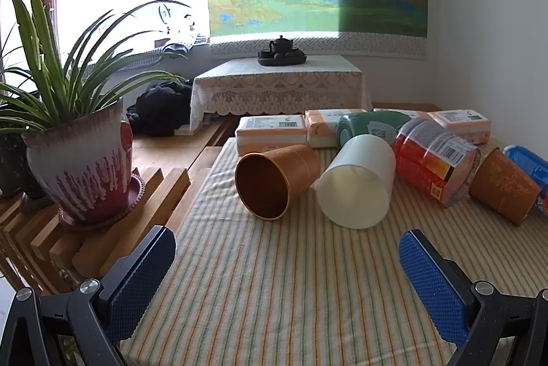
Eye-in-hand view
Operator: If the white cup at (353, 190) is dragged toward the potted plant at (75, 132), which side of the white cup at (353, 190) leads, left or right?
Options: right | left
Robot: left
Operator: In a horizontally flipped copy of this image, which side of the green canister would the potted plant be on, right or left?
Options: left | right
Robot: right
Operator: Which way, left or right, should the robot turn its wrist to bring the green canister to the middle of the picture?
Options: left | right
Robot: right
Operator: Taking the top-left corner as the origin, which would have the maximum y pixel coordinate, the white cup at (353, 190) or the green canister?
Options: the white cup | the green canister
Robot: the white cup
